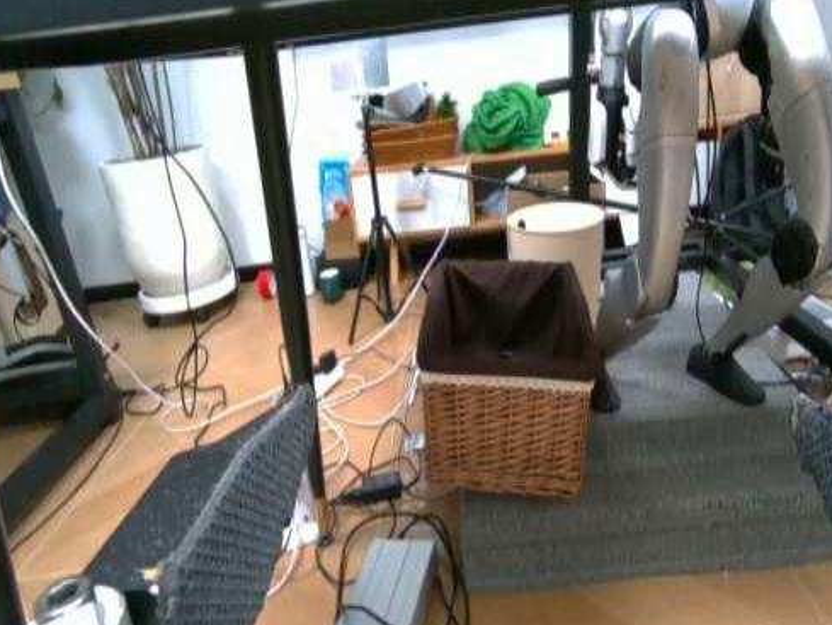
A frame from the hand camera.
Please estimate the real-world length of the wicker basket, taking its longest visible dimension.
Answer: 11.3 inches
